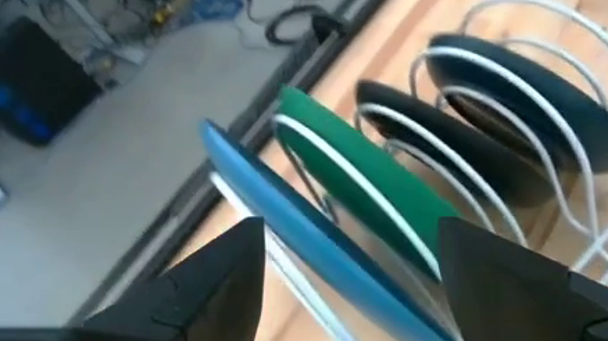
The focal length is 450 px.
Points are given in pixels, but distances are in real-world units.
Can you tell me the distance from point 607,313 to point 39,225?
2437mm

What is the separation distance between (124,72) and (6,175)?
2.803 ft

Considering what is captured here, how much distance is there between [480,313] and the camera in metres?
0.084

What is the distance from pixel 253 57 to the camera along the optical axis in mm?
2284

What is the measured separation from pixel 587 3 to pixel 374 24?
0.962ft

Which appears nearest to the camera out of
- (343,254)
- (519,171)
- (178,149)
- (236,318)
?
(236,318)

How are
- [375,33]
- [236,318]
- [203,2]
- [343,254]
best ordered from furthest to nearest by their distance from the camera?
[203,2] > [375,33] > [343,254] > [236,318]

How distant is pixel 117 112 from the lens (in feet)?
7.988

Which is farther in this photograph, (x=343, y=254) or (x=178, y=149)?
(x=178, y=149)

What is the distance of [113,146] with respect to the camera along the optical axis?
2268 mm

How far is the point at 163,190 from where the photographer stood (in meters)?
1.948

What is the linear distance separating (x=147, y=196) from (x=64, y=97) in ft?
3.128

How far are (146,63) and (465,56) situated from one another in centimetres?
257.5

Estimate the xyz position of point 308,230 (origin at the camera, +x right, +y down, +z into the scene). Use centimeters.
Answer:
(0.3, 3.1, 23.1)

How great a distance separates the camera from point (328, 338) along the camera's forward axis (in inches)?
17.54

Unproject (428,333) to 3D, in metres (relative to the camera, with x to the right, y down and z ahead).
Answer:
(0.061, 0.079, 0.219)

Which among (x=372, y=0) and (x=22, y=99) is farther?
(x=22, y=99)

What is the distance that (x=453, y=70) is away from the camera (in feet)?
1.181

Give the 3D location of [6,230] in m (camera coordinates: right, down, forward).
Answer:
(-1.442, 0.291, 2.179)

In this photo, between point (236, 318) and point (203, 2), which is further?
point (203, 2)

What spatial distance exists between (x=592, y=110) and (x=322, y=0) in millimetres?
2242

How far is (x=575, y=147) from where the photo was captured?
0.303 meters

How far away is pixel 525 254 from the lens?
0.267ft
